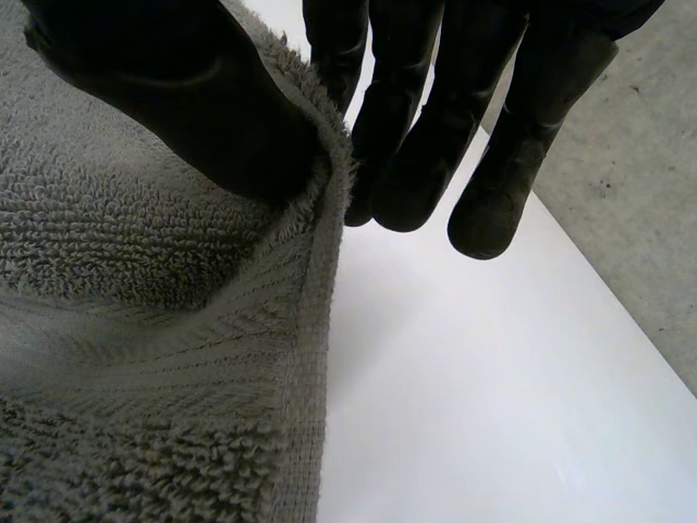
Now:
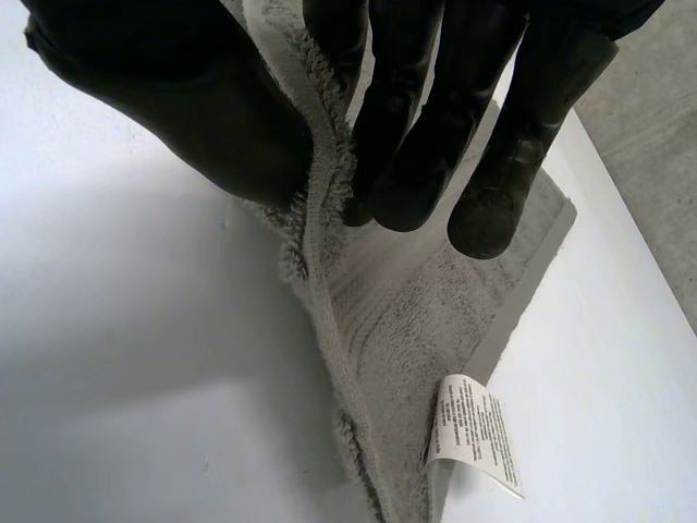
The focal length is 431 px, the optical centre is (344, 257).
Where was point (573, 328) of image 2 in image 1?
[446, 286]
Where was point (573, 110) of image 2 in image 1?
hidden
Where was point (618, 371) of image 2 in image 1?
[500, 315]
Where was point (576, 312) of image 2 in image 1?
[449, 269]
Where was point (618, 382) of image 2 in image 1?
[501, 327]
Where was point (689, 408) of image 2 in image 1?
[582, 329]
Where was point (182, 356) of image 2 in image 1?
out of view
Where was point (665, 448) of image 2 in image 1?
[557, 375]
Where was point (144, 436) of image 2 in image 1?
out of view
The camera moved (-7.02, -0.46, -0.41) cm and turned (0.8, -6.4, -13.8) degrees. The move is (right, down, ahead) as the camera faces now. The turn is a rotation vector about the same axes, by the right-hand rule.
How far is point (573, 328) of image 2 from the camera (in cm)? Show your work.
Same point in image 1: (446, 286)
Lens distortion: small
With the camera's turn undone = (446, 286) rotated by (-0.8, 6.4, 13.8) degrees = (487, 323)
Parallax in x = 487 − 573 = -86 px
Pixels from centre = 487 − 344 = 143 px
Depth = (focal length × move right − pixels from centre × move ahead) ÷ parallax = (431 × (-7.02) − 143 × (-0.41)) ÷ (-86) = (-3025.62 − (-58.63)) ÷ (-86) = -2966.99 ÷ (-86) = 34.5 cm
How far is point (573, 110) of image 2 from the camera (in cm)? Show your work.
Same point in image 1: hidden, so can't triangulate
Estimated depth ≈ 65.7 cm
